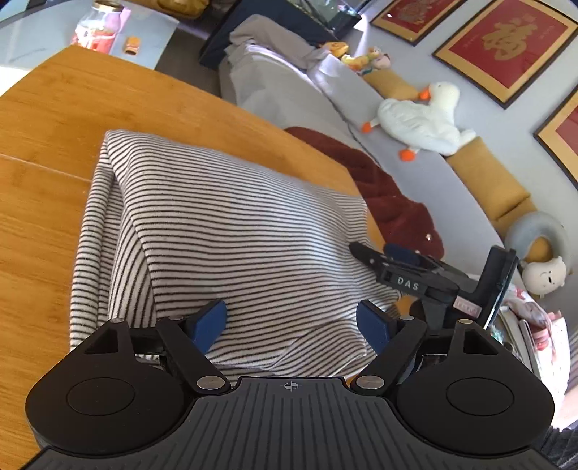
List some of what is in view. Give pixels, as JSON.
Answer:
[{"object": "folded striped shirt", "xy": [231, 231]}, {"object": "wooden table", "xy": [47, 203]}]

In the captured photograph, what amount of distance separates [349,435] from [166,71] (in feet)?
6.66

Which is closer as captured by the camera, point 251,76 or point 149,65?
point 149,65

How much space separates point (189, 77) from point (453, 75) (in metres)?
1.79

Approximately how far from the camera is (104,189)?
0.515ft

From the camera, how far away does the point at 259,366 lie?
14.1 centimetres

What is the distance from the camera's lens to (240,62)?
1.35 m

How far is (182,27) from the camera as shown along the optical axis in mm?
2343

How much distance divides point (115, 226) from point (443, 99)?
5.278 ft

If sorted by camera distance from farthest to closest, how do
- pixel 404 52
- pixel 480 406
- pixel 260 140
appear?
pixel 404 52
pixel 260 140
pixel 480 406

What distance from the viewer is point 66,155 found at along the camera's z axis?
153 millimetres

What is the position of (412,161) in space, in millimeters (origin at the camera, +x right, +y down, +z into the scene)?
(571, -362, 1140)

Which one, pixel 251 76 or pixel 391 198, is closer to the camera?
pixel 391 198

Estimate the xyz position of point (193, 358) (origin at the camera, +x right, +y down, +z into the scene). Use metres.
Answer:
(-0.029, 0.035, 0.071)

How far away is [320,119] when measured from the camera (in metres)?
1.08

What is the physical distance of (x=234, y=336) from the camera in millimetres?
140

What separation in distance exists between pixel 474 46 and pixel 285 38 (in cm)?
142.7

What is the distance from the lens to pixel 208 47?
1.79m
